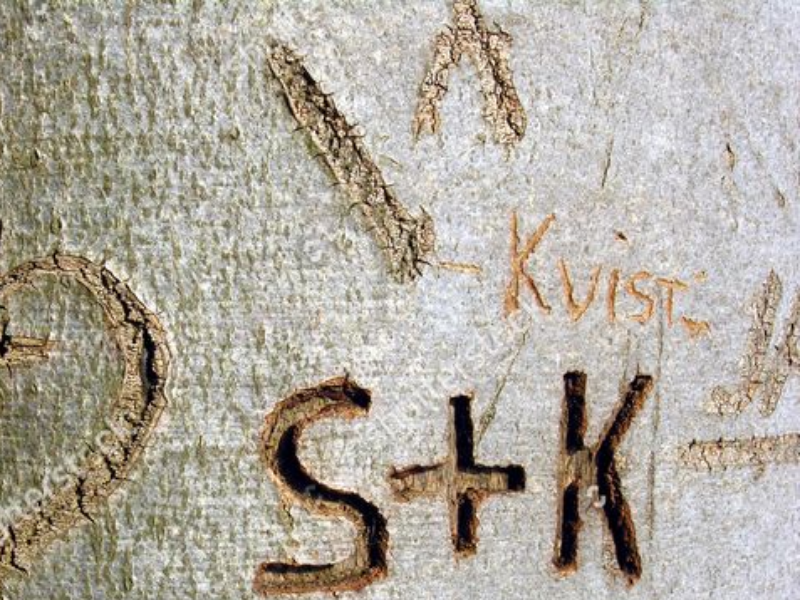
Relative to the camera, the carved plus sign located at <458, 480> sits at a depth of 668 millimeters.
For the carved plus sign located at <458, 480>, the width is 50 millimeters.
